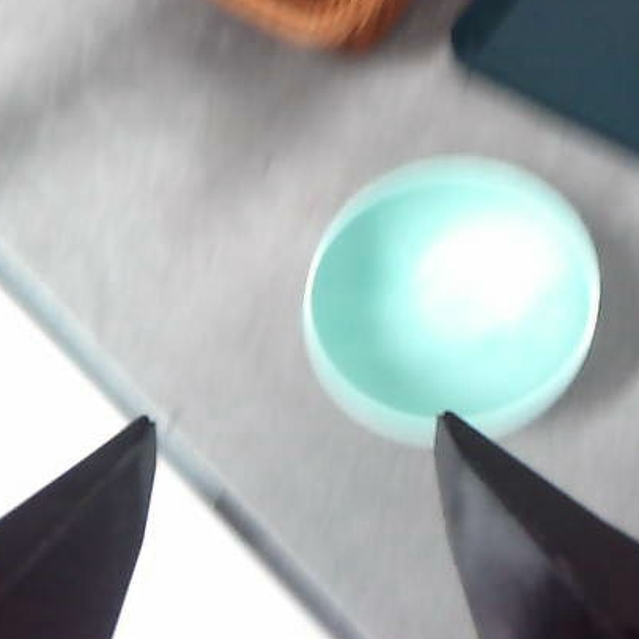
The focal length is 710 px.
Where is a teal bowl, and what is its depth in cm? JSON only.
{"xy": [450, 299], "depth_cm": 35.0}
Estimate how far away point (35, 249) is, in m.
0.462
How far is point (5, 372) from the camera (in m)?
0.439
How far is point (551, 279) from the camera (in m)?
0.308
